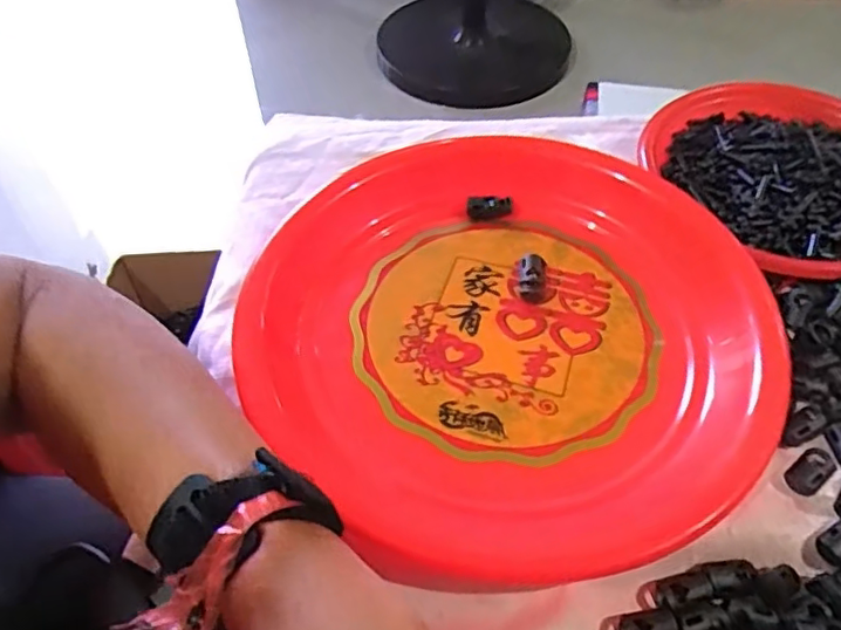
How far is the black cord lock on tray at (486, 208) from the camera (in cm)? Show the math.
Edges: (466, 209), (512, 206)
True size: about 2.8 cm
Size in pixels = sqrt((512 - 466)^2 + (209 - 206)^2) = 46 px
Focal length: about 670 px
Distance from the camera = focal length * true size / size in pixels = 670 * 2.8 / 46 = 40.8 cm
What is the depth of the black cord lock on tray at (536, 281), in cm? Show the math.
Edges: (533, 253), (533, 303)
True size: about 2.7 cm
Size in pixels = 303 - 253 = 50 px
Distance from the camera = focal length * true size / size in pixels = 670 * 2.7 / 50 = 36.2 cm
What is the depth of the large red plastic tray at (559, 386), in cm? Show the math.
Edges: (233, 362), (789, 362)
True size: about 28.6 cm
Size in pixels = 789 - 233 = 556 px
Distance from the camera = focal length * true size / size in pixels = 670 * 28.6 / 556 = 34.5 cm
